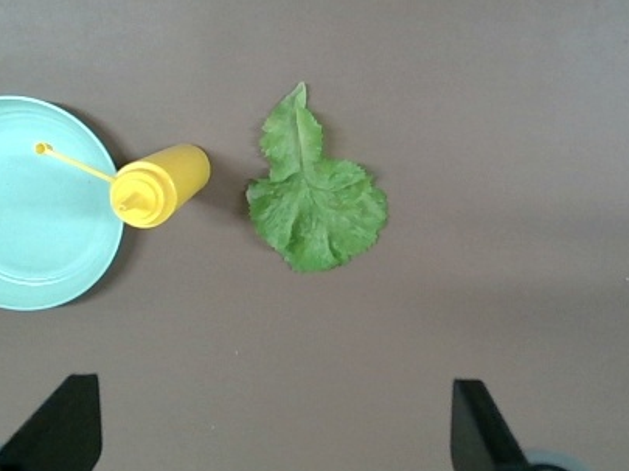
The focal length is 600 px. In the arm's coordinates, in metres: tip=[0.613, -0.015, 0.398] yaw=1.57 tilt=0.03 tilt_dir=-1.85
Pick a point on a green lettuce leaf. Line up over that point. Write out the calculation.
Green lettuce leaf: pixel (316, 196)
Where the gripper would land: (317, 193)
Gap right in the image ≈ -0.001 m
Gap up in the image ≈ -0.003 m
Image right, in the arm's axes = (cos(yaw), sin(yaw)) = (cos(1.57), sin(1.57)) = (0.001, 1.000)
Image up, in the arm's axes = (-sin(yaw), cos(yaw)) = (-1.000, 0.001)
Move = gap right × image right + gap up × image up = -0.001 × (0.001, 1.000) + (-0.003) × (-1.000, 0.001) = (0.003, -0.001) m
Goal = tip + move = (0.613, -0.015) + (0.003, -0.001) = (0.616, -0.016) m
Distance to move = √(0.003² + (-0.001)²) = 0.003 m
Lined up already (within 0.02 m)? 0.003 < 0.02, so yes
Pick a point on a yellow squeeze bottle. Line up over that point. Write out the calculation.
Yellow squeeze bottle: pixel (159, 187)
Where the gripper would land: (317, 193)
Gap right in the image ≈ -0.104 m
Gap up in the image ≈ 0.025 m
Image right, in the arm's axes = (cos(yaw), sin(yaw)) = (cos(1.57), sin(1.57)) = (0.001, 1.000)
Image up, in the arm's axes = (-sin(yaw), cos(yaw)) = (-1.000, 0.001)
Move = gap right × image right + gap up × image up = -0.104 × (0.001, 1.000) + 0.025 × (-1.000, 0.001) = (-0.025, -0.104) m
Goal = tip + move = (0.613, -0.015) + (-0.025, -0.104) = (0.588, -0.119) m
Distance to move = √((-0.025)² + (-0.104)²) = 0.107 m
Lined up already (within 0.02 m)? 0.107 ≥ 0.02, so no
